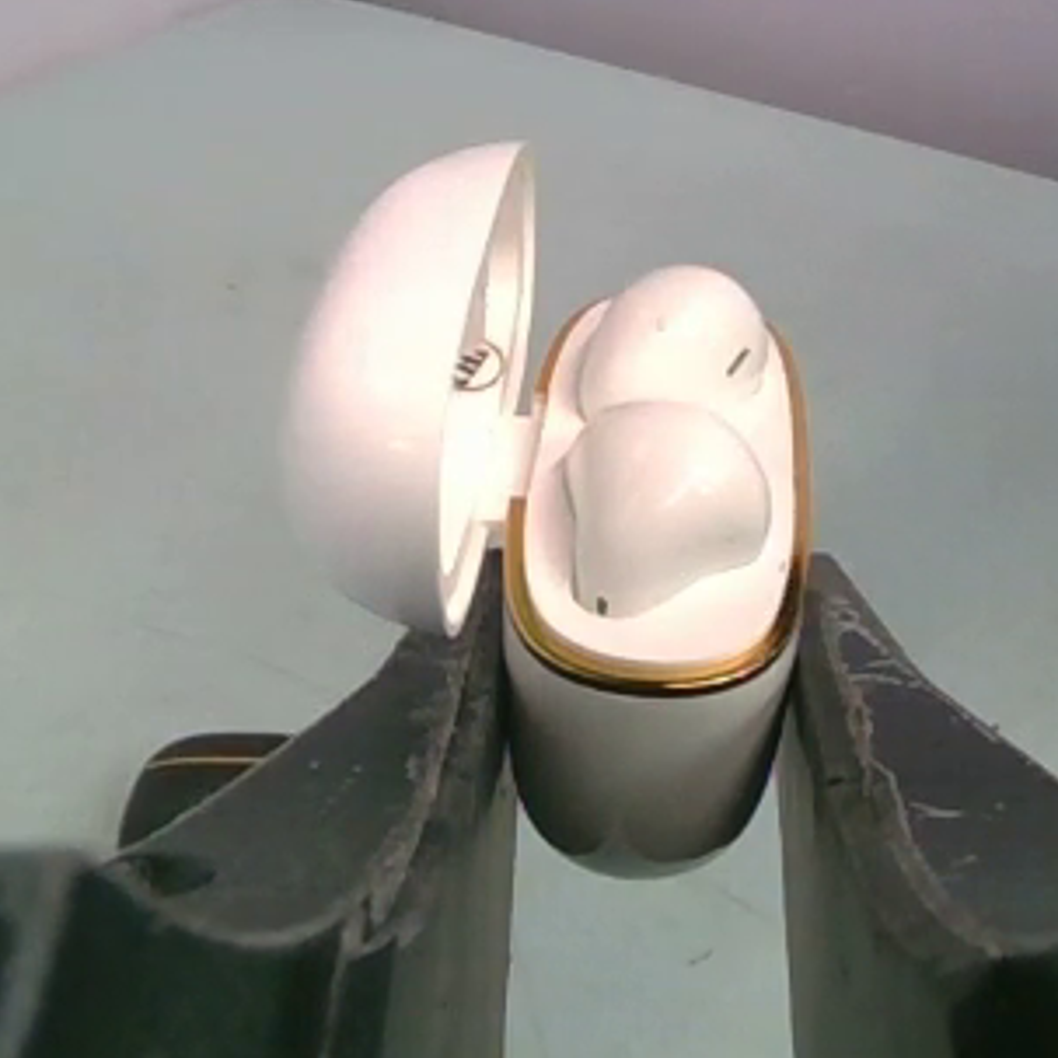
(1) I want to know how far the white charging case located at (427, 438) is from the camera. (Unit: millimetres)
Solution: 102 millimetres
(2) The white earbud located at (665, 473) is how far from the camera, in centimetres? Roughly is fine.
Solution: 11 centimetres
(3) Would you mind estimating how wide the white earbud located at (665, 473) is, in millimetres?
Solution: 15 millimetres
